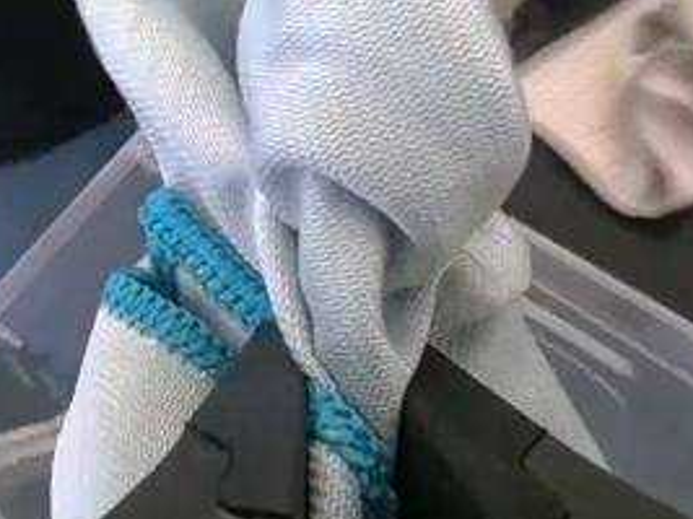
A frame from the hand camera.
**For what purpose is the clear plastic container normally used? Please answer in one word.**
Storage

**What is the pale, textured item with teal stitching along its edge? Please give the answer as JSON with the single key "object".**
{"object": "cloth"}

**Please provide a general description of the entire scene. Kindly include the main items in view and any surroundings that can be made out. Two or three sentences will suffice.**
Two black gripper jaws are holding a bunched, pale bluish-white cloth with teal stitching along its edge. A clear plastic container is visible beneath and behind it. Another off-white piece of fabric lies on a dark surface at the upper right.

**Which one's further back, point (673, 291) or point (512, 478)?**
Point (673, 291).

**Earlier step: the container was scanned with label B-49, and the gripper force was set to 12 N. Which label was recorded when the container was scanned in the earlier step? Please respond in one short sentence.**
The recorded label was B-49.

